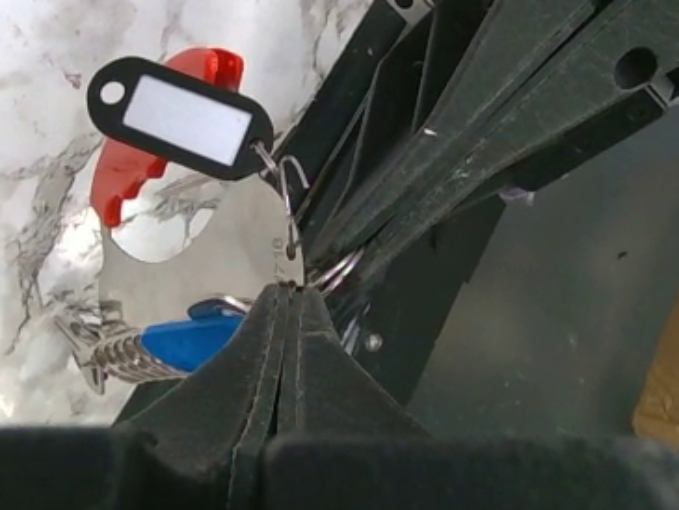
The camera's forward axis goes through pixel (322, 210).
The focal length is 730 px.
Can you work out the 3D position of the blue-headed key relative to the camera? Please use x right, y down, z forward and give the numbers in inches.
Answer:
(-1.3, 1.3, 7.3)
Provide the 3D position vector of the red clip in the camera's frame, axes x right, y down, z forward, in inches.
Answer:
(-2.5, -0.6, 9.9)
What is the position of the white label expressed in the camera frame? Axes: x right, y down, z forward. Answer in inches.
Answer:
(-1.5, -0.9, 7.5)
